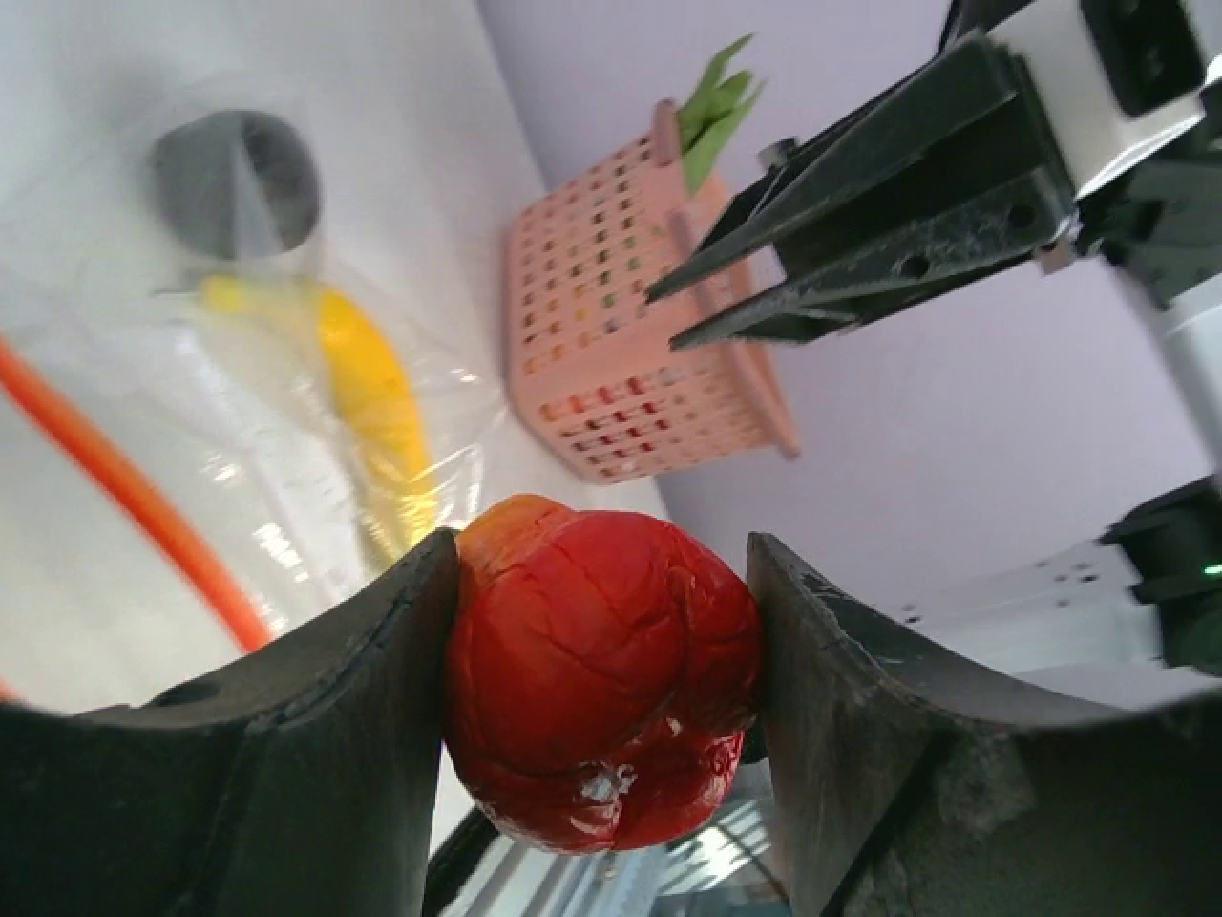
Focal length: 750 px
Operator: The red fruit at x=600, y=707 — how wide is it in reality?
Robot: approx. 5.0 centimetres
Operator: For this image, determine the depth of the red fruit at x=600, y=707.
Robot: approx. 10.8 centimetres
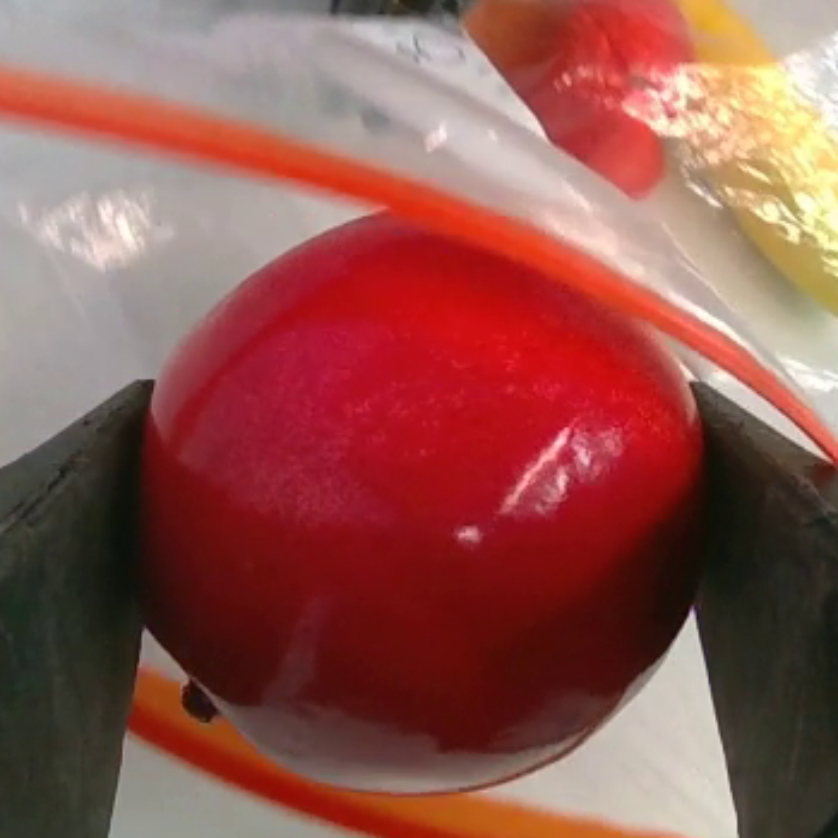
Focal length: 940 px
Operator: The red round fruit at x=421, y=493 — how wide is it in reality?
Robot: approx. 7.0 centimetres
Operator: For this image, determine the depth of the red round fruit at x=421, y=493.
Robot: approx. 9.9 centimetres
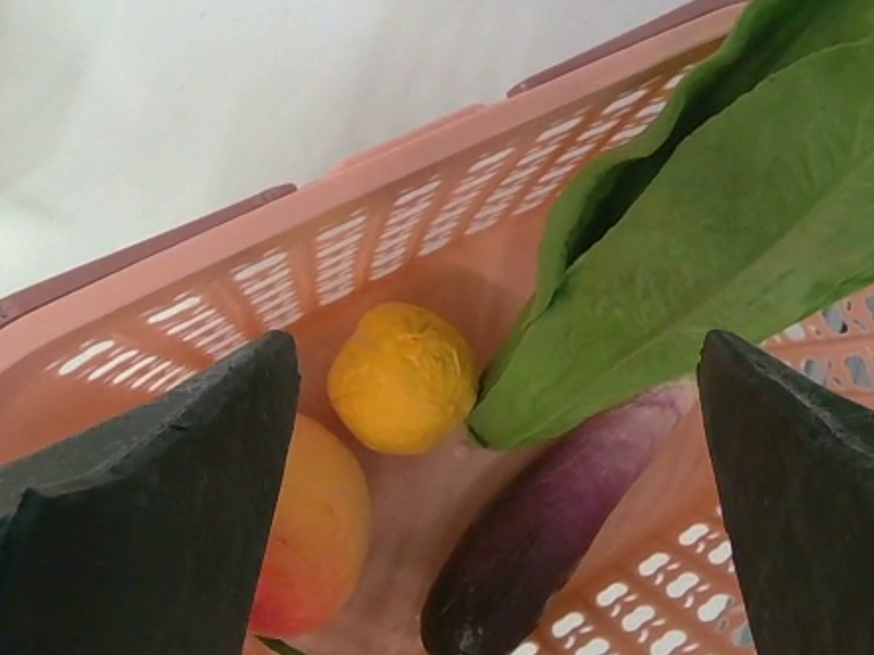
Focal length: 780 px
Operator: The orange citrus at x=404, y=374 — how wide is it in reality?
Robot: approx. 5.4 centimetres
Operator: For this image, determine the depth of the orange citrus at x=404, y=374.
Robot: approx. 27.7 centimetres
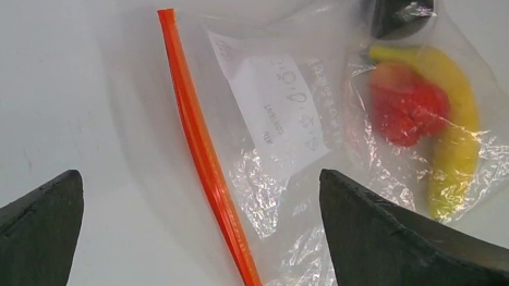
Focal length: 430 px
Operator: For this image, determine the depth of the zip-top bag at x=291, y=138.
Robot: approx. 30.1 centimetres
